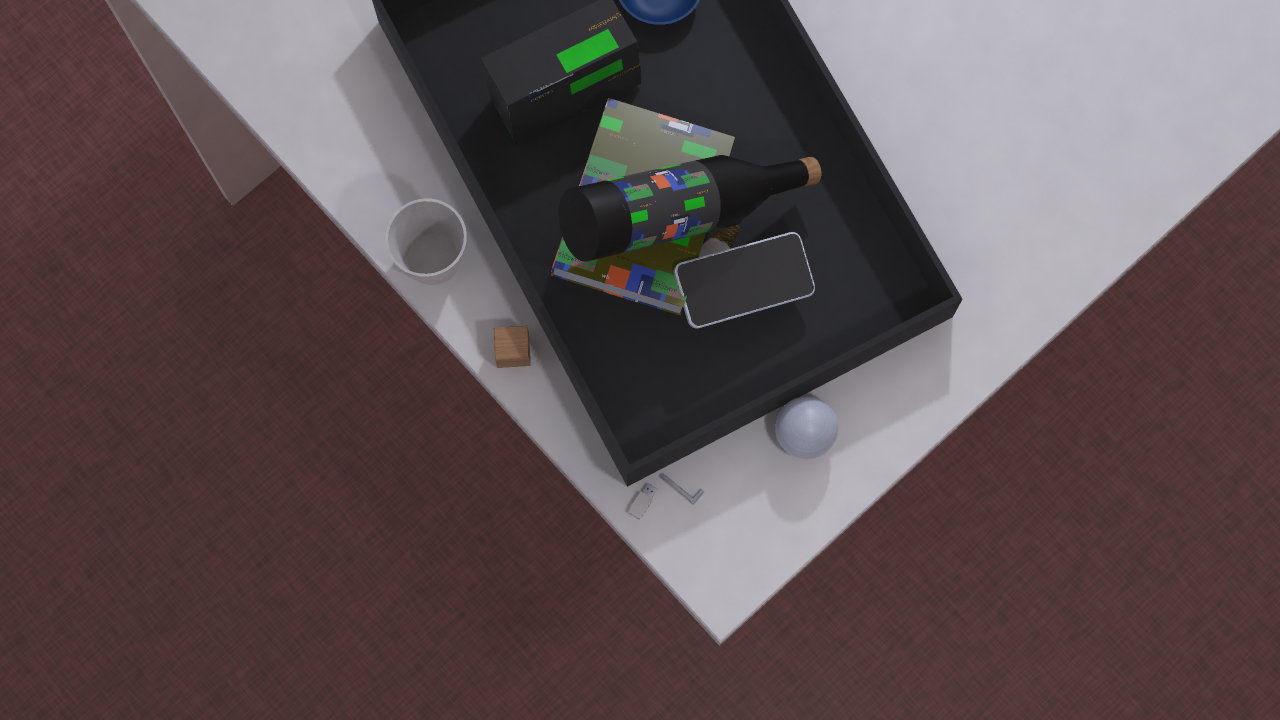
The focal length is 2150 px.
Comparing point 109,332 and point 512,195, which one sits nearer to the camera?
point 512,195

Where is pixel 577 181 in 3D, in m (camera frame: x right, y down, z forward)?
(-0.069, -0.197, 2.374)

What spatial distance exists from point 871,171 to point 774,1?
0.220 meters

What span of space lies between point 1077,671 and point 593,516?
0.748 m

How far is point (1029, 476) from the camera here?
3.231m

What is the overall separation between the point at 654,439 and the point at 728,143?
1.085ft

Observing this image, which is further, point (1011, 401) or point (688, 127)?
point (1011, 401)

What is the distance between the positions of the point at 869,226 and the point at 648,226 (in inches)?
11.96

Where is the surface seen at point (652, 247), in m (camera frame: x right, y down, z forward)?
(0.013, -0.119, 2.279)

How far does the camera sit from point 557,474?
3232 millimetres

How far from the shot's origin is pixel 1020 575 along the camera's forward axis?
10.484ft

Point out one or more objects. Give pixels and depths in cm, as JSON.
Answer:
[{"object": "cube", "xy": [512, 346], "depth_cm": 229.5}, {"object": "hex key", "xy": [681, 490], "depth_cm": 229.0}]

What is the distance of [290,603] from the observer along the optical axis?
3.186m

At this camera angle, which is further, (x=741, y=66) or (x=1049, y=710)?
(x=1049, y=710)

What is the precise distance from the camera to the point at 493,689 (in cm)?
315.6

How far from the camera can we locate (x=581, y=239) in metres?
2.178

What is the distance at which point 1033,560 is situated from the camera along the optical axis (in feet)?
10.501

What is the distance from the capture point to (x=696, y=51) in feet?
7.907
